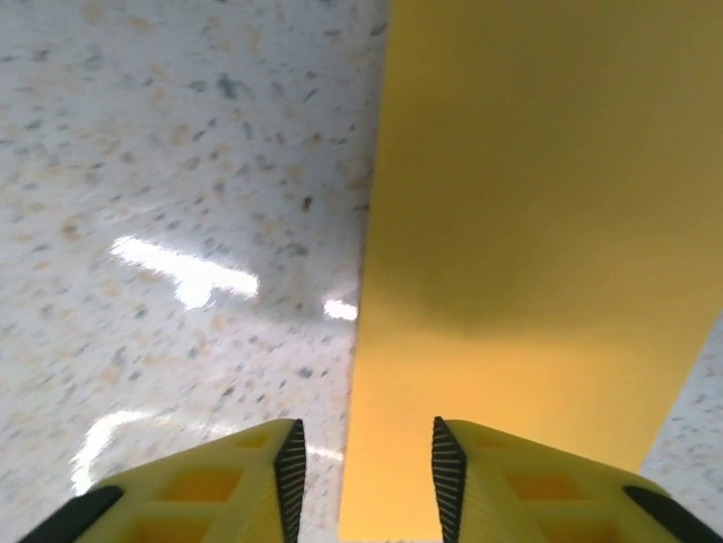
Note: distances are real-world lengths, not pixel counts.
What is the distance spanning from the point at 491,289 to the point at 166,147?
3.32 inches

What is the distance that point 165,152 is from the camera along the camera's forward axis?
0.319ft

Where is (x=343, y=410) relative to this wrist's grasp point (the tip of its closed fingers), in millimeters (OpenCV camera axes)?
(-7, 5, 37)

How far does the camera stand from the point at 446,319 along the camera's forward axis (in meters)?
0.117

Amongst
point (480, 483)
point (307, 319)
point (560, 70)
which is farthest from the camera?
point (307, 319)

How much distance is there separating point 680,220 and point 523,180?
41 millimetres

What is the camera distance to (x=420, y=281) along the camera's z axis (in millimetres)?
112

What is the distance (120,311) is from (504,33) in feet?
0.366

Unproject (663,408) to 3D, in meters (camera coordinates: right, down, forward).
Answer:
(0.091, 0.040, 0.132)

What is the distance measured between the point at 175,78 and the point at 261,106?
18mm

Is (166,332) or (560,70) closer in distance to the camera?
(560,70)

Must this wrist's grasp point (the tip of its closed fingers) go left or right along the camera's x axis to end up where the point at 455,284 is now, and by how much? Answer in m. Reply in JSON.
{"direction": "right", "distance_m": 0.022}

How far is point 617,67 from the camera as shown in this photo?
0.092m

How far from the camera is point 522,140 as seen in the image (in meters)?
0.098

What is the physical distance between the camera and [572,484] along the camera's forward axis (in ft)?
0.216

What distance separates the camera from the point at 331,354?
121mm

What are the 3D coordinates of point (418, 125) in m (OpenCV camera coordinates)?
(0.012, -0.033, 0.096)

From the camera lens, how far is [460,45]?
0.294 feet

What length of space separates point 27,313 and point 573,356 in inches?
5.79

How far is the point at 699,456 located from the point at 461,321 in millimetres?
98

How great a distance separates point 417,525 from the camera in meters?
0.152

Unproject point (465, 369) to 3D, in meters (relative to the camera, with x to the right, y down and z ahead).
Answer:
(0.029, 0.026, 0.124)

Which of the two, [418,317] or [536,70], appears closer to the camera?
[536,70]

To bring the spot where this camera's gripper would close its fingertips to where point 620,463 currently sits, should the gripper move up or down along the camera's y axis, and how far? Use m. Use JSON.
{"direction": "down", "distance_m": 0.026}

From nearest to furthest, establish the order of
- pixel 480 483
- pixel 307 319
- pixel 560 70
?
pixel 480 483 < pixel 560 70 < pixel 307 319

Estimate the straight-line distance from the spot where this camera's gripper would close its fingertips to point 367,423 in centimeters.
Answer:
4.0

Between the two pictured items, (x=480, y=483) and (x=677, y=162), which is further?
(x=677, y=162)
